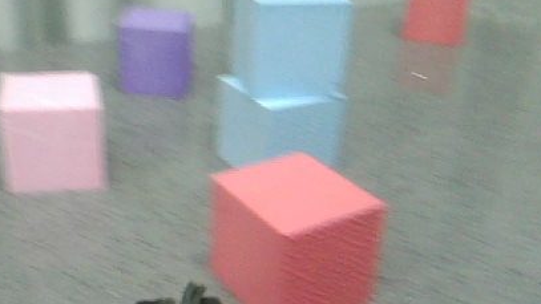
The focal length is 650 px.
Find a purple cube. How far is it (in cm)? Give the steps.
Pixel: (156, 37)
Edges: (155, 8), (155, 94)
Apparent size = 94 - 8 = 86 px
True size ~ 8.0 cm
Depth = focal length * true size / apparent size = 650 * 8.0 / 86 = 60.5 cm
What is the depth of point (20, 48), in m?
0.70
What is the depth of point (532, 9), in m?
0.86
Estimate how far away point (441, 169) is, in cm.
47.2
